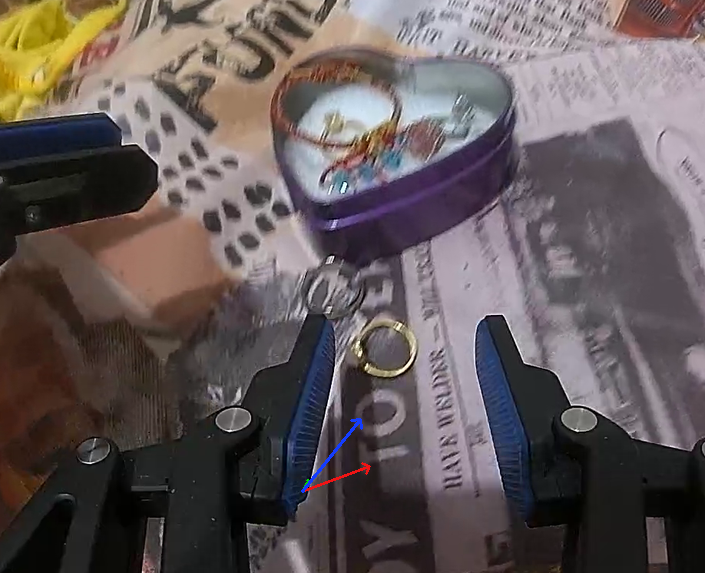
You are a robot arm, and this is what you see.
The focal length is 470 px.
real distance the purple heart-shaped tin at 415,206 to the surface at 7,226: 123 millimetres
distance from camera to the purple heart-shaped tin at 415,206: 157 millimetres
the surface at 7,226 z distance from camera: 85 millimetres
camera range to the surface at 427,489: 122 millimetres
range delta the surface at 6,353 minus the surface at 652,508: 82 millimetres
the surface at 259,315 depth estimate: 165 millimetres
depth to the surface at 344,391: 146 millimetres
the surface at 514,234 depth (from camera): 163 millimetres
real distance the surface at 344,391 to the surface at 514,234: 81 millimetres
